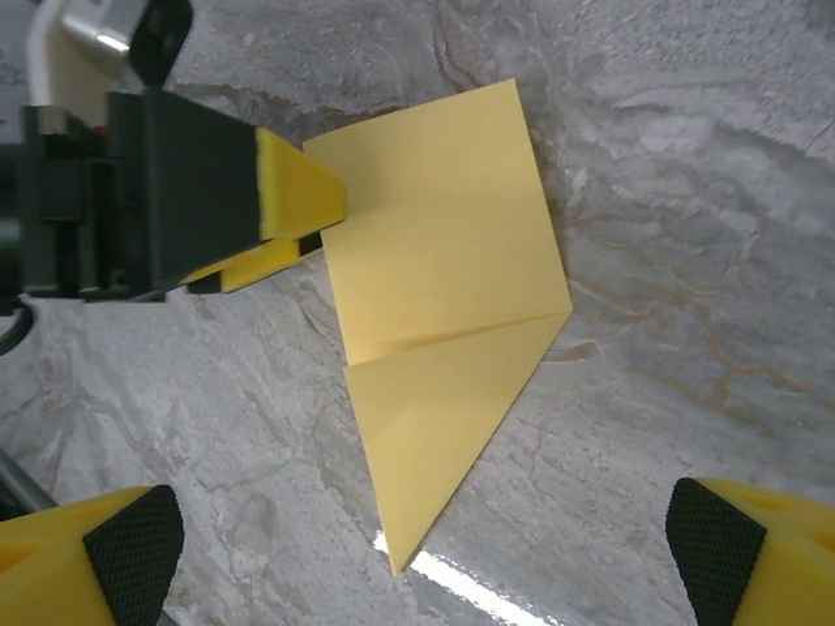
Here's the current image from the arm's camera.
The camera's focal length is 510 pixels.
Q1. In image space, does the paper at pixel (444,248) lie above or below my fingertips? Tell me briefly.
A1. In the frame, the paper at pixel (444,248) is above the fingertips.

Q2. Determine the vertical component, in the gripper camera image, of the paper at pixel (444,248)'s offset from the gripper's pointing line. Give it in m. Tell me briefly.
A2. Around 0.007 metres up, I think.

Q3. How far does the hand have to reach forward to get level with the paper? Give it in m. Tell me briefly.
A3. About 0.132 metres along the axis.

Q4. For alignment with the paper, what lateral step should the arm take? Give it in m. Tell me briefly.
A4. 0.010 metres to the right.

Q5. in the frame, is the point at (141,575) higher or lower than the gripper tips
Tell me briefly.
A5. In the frame, the point at (141,575) appears lower than the gripper tips.

